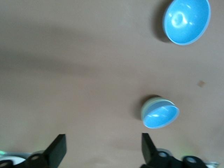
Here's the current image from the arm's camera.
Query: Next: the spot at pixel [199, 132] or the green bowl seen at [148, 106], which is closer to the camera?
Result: The green bowl seen at [148, 106].
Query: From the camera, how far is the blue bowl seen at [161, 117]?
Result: 540 mm.
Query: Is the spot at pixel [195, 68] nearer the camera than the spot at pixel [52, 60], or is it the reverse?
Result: The spot at pixel [52, 60].
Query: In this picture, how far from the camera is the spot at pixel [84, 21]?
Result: 397 mm.
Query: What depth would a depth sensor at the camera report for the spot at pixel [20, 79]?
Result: 443 mm.
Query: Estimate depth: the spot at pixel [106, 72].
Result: 475 mm.
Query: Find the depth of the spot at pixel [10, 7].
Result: 359 mm.
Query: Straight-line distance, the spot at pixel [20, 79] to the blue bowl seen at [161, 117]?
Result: 529 mm.
